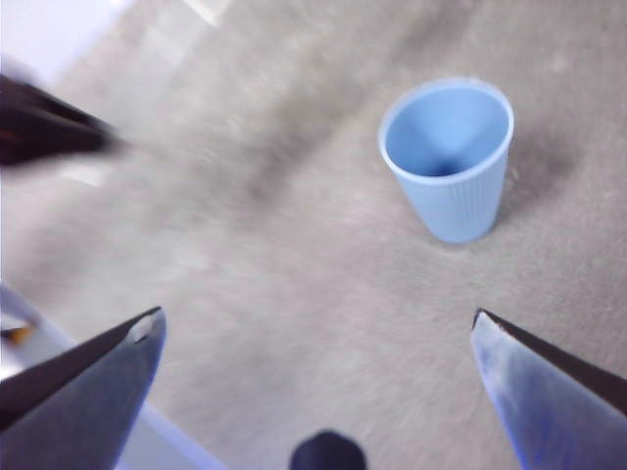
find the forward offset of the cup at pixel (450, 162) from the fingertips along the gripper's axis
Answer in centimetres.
23 centimeters
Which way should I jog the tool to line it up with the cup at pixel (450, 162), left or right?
right
